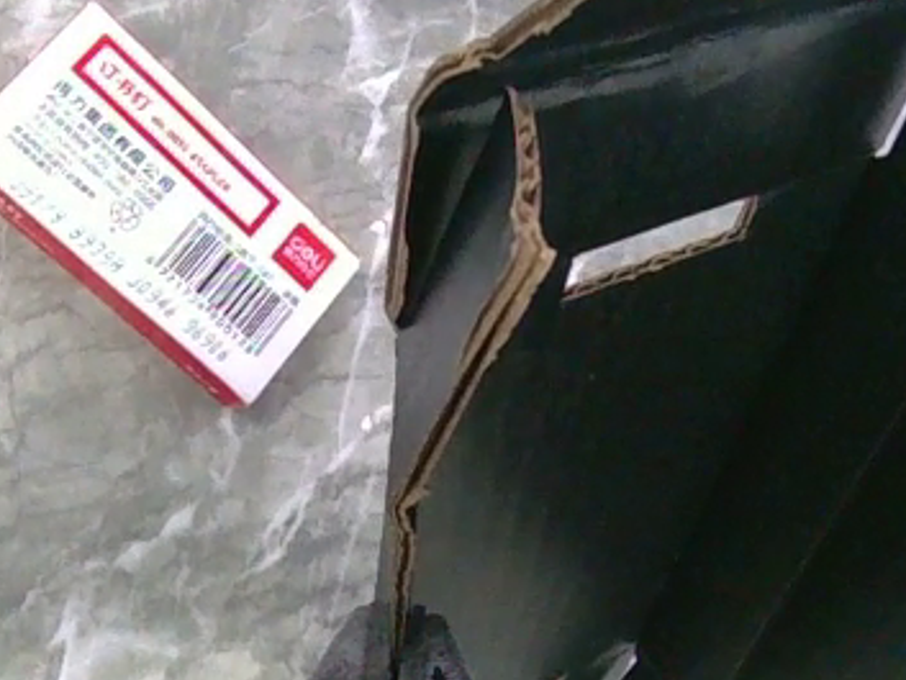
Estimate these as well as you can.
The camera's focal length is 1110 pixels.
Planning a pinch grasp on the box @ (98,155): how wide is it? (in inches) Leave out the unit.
1.6

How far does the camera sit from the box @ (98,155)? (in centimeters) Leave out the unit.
19.8

